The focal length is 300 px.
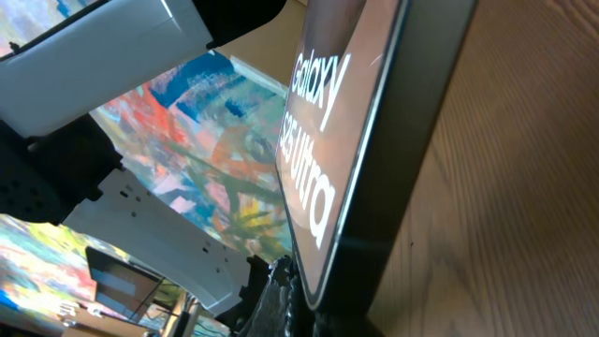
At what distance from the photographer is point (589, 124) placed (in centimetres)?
25.7

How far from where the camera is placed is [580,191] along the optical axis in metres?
0.239

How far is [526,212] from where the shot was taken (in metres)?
0.269

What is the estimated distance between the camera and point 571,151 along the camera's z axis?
25.9cm

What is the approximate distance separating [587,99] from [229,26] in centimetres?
31.1

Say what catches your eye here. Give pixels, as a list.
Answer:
- phone (338, 140)

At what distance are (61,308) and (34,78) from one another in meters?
3.471

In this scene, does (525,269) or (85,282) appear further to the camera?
(85,282)

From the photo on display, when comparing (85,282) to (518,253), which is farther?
(85,282)

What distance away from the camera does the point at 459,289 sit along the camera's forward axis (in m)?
0.292

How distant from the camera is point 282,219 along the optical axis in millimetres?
1246

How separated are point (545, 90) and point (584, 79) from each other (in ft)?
0.105

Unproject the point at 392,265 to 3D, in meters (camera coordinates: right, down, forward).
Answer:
(0.124, 0.127, 0.392)

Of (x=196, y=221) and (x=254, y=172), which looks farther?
(x=196, y=221)

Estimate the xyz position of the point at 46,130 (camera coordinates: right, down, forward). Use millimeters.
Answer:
(-205, -30, 247)

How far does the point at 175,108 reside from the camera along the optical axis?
0.944 metres

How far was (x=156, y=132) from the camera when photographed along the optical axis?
40.37 inches

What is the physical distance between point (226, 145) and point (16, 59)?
31.89 inches
